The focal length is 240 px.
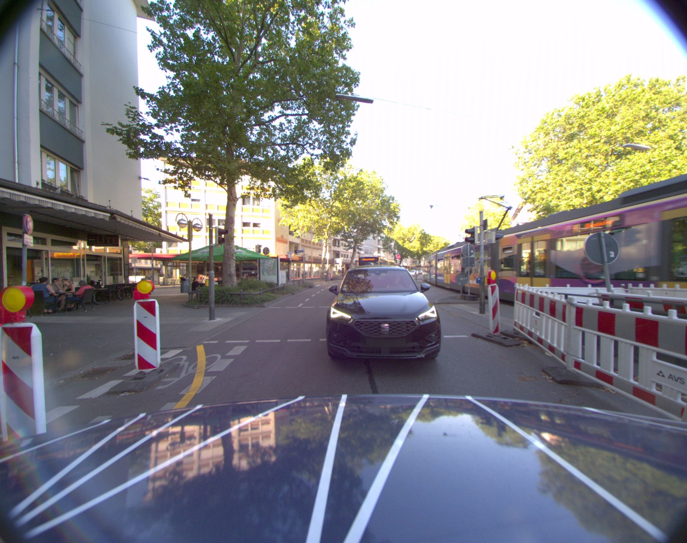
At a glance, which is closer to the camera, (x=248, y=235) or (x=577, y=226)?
(x=577, y=226)

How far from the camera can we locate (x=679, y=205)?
15.5 ft

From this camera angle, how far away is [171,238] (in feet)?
47.9

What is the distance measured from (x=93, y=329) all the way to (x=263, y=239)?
25.9m

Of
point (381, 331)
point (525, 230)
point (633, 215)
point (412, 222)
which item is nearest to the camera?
point (381, 331)

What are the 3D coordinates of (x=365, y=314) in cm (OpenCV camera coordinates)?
(32, 60, 365)

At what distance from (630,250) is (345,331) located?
6.92m

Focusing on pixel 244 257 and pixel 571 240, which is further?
pixel 244 257

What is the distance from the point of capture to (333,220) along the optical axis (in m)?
30.0

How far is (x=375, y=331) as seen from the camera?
3205mm

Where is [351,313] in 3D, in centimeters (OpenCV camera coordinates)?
(11, 63, 382)

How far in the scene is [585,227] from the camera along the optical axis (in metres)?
6.52

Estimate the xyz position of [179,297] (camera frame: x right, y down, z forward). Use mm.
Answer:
(-10674, 1468, 15517)

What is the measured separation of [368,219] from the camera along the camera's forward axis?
4058 centimetres

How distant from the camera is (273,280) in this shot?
16.5m

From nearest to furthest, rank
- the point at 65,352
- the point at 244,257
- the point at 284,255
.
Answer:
the point at 65,352, the point at 244,257, the point at 284,255

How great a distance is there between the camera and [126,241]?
50.3 ft

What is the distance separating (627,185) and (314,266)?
41349mm

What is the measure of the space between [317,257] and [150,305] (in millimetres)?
37058

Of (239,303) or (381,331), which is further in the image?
(239,303)

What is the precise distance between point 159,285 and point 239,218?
41.8ft

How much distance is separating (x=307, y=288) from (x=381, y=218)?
26.5 m

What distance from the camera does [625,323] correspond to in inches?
98.5
